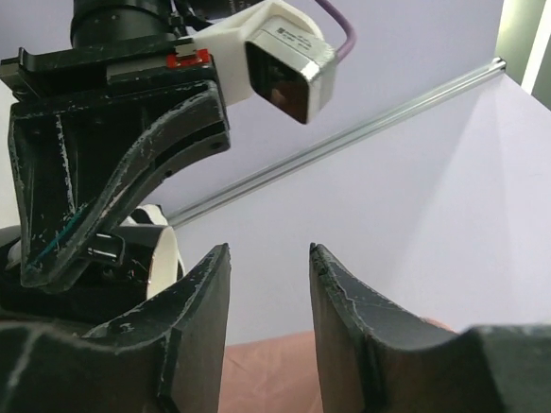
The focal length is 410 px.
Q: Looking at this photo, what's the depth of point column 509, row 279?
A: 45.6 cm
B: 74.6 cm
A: B: 74.6 cm
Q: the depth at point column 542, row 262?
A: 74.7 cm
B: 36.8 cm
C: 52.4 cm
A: A: 74.7 cm
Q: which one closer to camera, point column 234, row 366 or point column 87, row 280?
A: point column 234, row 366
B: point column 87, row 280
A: B: point column 87, row 280
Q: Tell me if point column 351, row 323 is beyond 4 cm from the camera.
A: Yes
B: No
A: A: Yes
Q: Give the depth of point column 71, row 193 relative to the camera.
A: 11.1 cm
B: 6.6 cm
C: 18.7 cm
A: C: 18.7 cm
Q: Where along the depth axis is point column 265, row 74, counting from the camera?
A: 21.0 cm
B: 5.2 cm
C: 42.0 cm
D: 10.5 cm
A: A: 21.0 cm
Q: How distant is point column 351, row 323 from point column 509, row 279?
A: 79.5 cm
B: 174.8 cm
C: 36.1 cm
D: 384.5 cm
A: A: 79.5 cm
